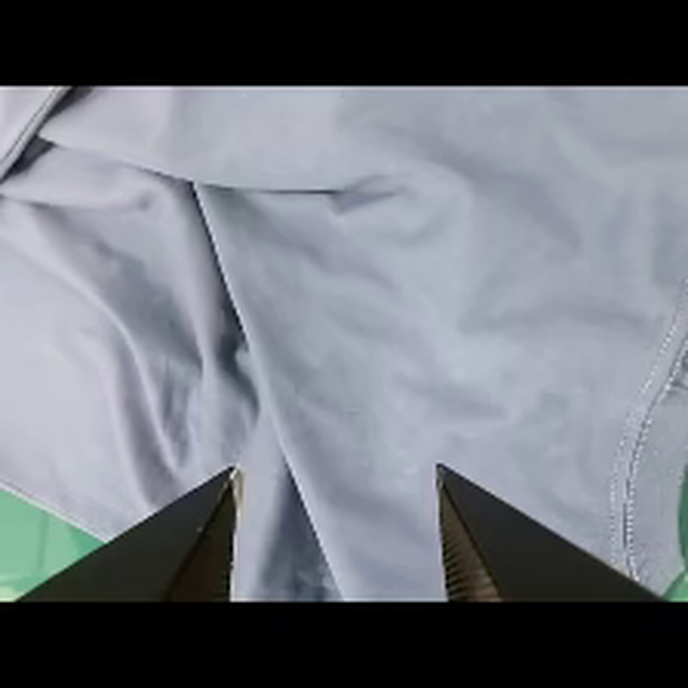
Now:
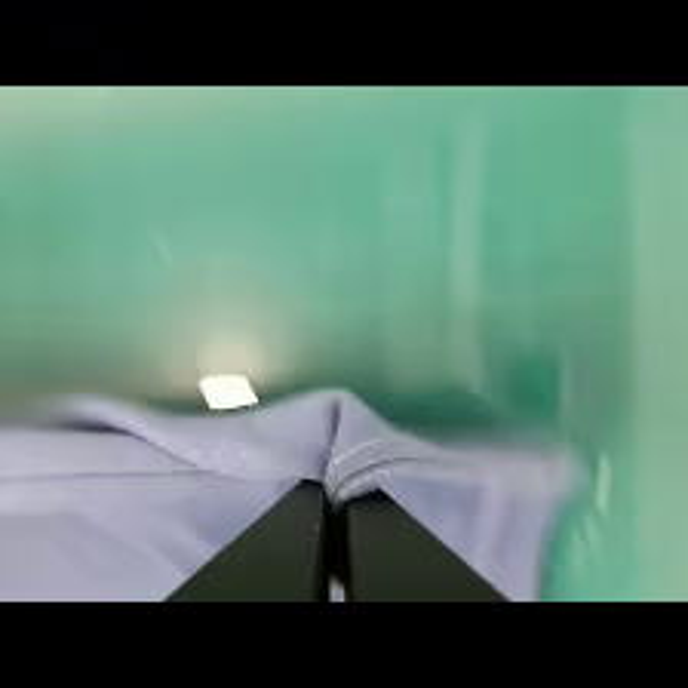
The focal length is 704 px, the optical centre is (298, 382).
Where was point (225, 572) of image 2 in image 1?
on the gripper
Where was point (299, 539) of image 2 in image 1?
on the gripper
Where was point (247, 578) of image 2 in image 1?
on the gripper
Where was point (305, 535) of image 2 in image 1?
on the gripper
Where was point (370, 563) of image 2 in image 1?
on the gripper
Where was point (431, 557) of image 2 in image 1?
on the gripper
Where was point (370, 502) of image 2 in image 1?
on the gripper
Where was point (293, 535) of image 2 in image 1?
on the gripper
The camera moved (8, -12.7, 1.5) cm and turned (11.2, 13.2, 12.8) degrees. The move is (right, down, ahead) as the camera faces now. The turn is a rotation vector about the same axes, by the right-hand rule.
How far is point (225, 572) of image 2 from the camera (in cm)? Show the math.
Same point in image 1: it moves with the camera, so can't triangulate
Depth by eye ~ 11.2 cm
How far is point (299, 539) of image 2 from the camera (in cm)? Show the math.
Same point in image 1: it moves with the camera, so can't triangulate
Depth by eye ~ 12.6 cm
